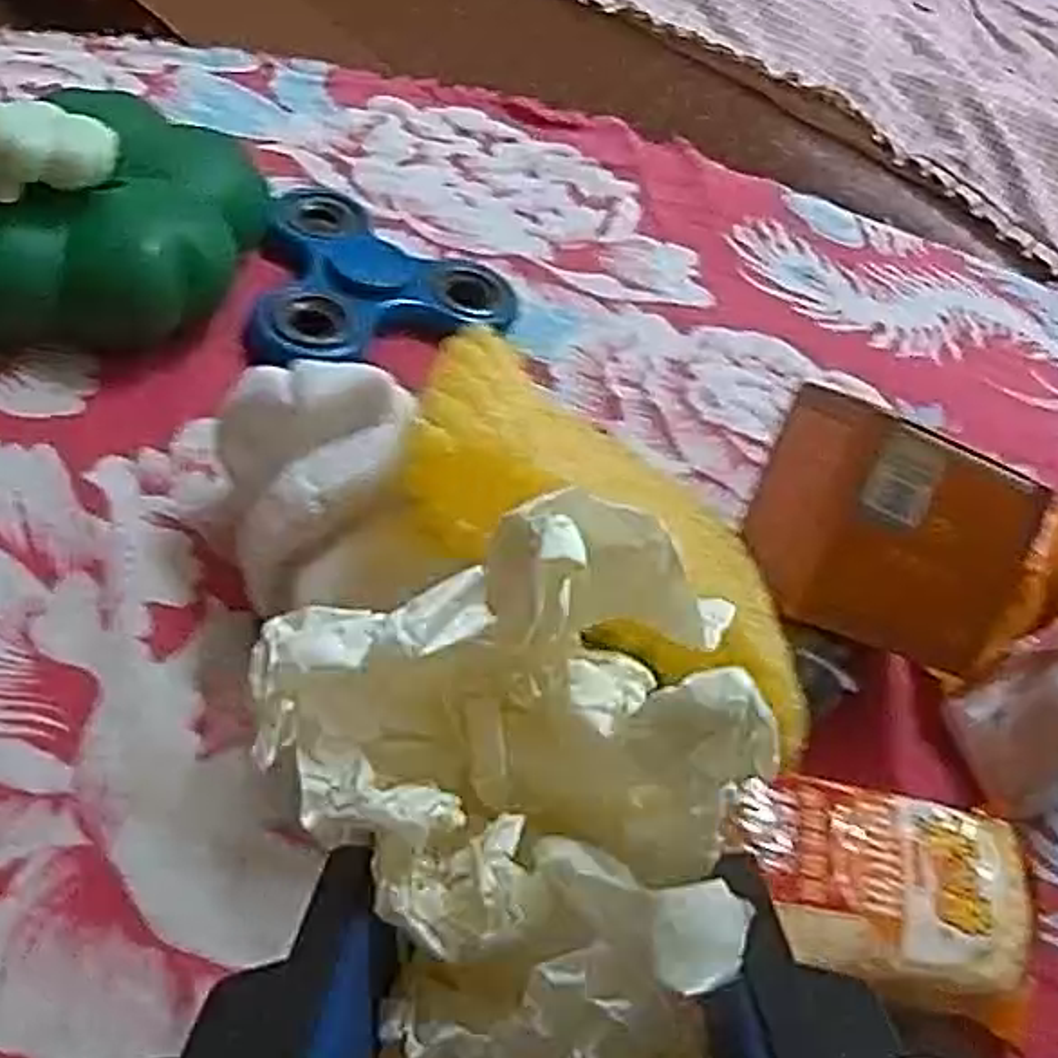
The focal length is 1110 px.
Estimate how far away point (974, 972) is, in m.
0.178
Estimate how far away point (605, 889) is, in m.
0.103
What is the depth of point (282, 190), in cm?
29.5
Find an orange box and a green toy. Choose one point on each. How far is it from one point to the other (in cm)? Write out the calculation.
Orange box: pixel (896, 538), depth ≈ 20.5 cm
Green toy: pixel (33, 230), depth ≈ 21.0 cm
Offset across the image ≈ 18.9 cm
Depth offset = 21.0 - 20.5 = 0.5 cm
Distance = √(offset across the image² + depth offset²) = √(18.9² + 0.5²) = 18.9 cm
